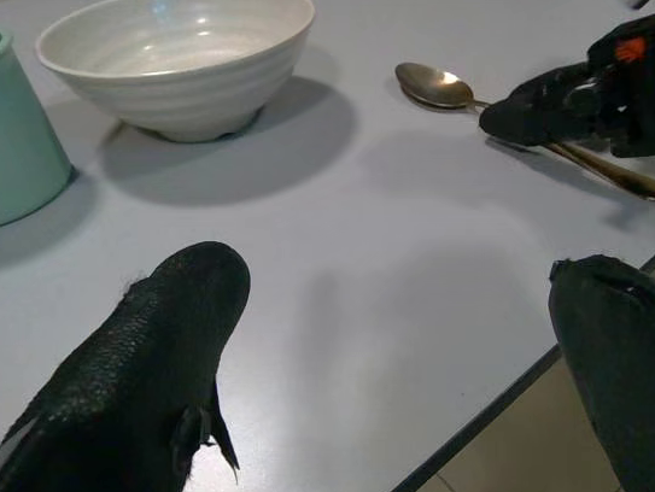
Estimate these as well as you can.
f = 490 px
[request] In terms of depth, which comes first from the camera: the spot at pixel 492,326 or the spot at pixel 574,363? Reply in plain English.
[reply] Out of the spot at pixel 492,326 and the spot at pixel 574,363, closest to the camera is the spot at pixel 574,363.
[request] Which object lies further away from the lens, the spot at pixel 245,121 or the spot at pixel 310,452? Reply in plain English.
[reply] Seen from the camera, of the spot at pixel 245,121 and the spot at pixel 310,452 the further one is the spot at pixel 245,121.
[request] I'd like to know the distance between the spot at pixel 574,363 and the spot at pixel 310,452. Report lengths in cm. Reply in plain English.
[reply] The real-world distance between the spot at pixel 574,363 and the spot at pixel 310,452 is approximately 10.9 centimeters.
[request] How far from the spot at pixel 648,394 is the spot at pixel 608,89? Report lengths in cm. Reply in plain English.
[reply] Straight-line distance, the spot at pixel 608,89 to the spot at pixel 648,394: 17.7 centimeters.
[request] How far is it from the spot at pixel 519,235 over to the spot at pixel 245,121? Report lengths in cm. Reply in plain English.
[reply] From the spot at pixel 519,235 to the spot at pixel 245,121 it is 17.4 centimeters.
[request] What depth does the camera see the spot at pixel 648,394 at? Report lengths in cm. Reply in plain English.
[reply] Measured from the camera, the spot at pixel 648,394 is 6.7 centimeters away.
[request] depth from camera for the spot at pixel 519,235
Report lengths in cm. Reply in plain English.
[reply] The camera is separated from the spot at pixel 519,235 by 22.9 centimeters.
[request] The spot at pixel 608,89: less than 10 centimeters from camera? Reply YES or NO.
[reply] NO
